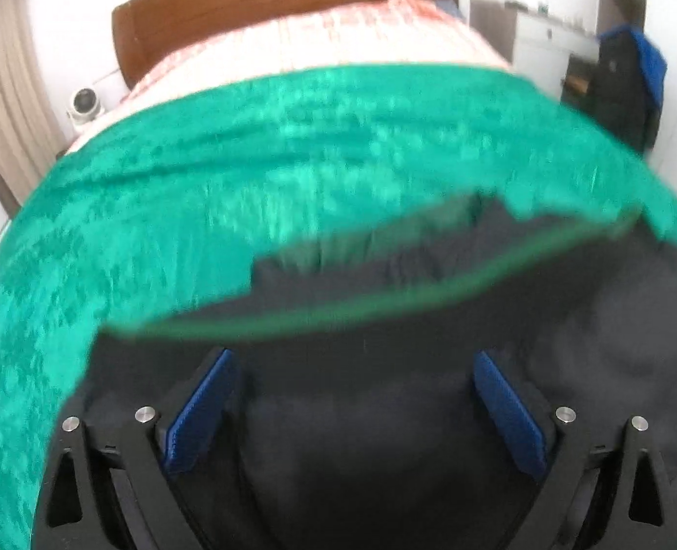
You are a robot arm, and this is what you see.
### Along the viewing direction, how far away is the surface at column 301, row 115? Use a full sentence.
In this image, the depth of the surface at column 301, row 115 is roughly 47.8cm.

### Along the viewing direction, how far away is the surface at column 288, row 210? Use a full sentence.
In this image, the depth of the surface at column 288, row 210 is roughly 32.2cm.

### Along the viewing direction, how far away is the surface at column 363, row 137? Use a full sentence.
In this image, the depth of the surface at column 363, row 137 is roughly 40.5cm.

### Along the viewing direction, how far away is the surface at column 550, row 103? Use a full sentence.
In this image, the depth of the surface at column 550, row 103 is roughly 50.5cm.

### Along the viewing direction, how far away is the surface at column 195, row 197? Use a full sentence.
In this image, the depth of the surface at column 195, row 197 is roughly 35.9cm.

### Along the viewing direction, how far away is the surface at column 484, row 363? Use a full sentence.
In this image, the depth of the surface at column 484, row 363 is roughly 9.6cm.

